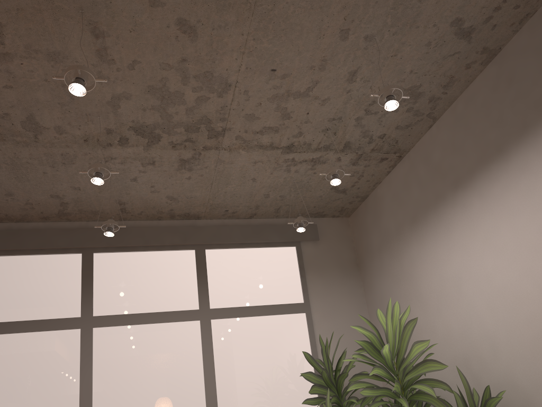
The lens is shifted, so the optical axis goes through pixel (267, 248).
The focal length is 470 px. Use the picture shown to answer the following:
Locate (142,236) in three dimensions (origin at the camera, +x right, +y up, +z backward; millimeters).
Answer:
(-1177, 120, -4382)

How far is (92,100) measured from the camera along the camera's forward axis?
111 inches

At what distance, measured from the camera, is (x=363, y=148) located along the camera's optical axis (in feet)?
12.2

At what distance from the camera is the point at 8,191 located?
369 cm

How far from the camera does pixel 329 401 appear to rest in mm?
3474

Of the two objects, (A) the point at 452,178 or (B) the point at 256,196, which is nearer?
(A) the point at 452,178

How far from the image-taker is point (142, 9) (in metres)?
2.26

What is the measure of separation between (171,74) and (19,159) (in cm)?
140

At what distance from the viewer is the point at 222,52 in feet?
8.47

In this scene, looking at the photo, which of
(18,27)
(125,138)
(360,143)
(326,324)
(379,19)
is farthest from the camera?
(326,324)

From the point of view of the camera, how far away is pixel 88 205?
4065mm

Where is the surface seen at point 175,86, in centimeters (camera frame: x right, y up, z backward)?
(-55, 97, -279)

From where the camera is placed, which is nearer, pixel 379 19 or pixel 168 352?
pixel 379 19

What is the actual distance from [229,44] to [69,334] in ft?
9.07

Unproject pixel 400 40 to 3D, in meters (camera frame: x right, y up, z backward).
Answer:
(0.76, 1.19, -2.65)

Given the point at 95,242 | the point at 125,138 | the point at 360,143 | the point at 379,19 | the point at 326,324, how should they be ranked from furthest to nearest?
the point at 326,324
the point at 95,242
the point at 360,143
the point at 125,138
the point at 379,19

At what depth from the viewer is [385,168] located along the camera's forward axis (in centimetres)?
408

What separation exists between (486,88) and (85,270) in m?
3.48

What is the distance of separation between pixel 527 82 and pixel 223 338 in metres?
3.03

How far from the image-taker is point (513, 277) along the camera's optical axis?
9.19ft

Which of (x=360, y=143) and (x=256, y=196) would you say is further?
(x=256, y=196)

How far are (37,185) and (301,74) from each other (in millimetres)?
2238

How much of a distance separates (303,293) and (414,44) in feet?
8.30
